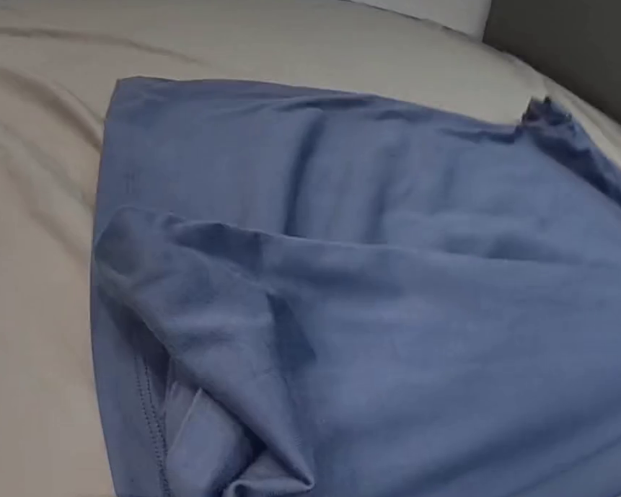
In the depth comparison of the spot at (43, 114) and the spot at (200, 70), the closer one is the spot at (43, 114).
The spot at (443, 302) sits 19.9 centimetres from the camera.
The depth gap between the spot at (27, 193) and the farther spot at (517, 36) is 110.1 centimetres.
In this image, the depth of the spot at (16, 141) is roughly 23.5 centimetres.
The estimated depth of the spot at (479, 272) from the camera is 22.1 centimetres.
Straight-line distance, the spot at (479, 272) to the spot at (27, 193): 25.5 centimetres.
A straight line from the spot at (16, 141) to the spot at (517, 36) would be 159.9 centimetres long.
